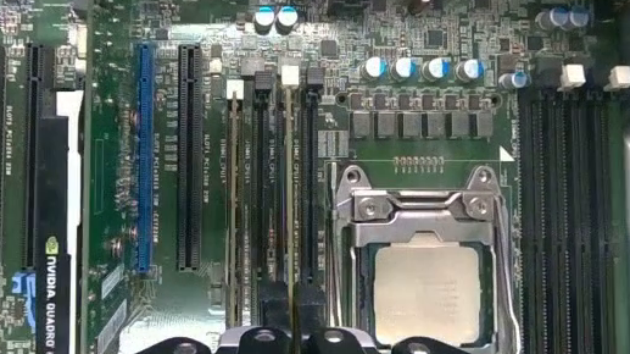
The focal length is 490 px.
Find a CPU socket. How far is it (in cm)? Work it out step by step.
Pixel: (429, 271)
Opposite edges: (335, 265), (510, 266)
Apparent size = sqrt((510 - 335)^2 + (266 - 265)^2) = 175 px
Real size ≈ 7.2 cm
Depth = focal length * real size / apparent size = 490 * 7.2 / 175 = 20.2 cm
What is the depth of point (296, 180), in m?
0.197
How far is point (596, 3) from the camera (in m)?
0.210
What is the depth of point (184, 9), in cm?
20.3
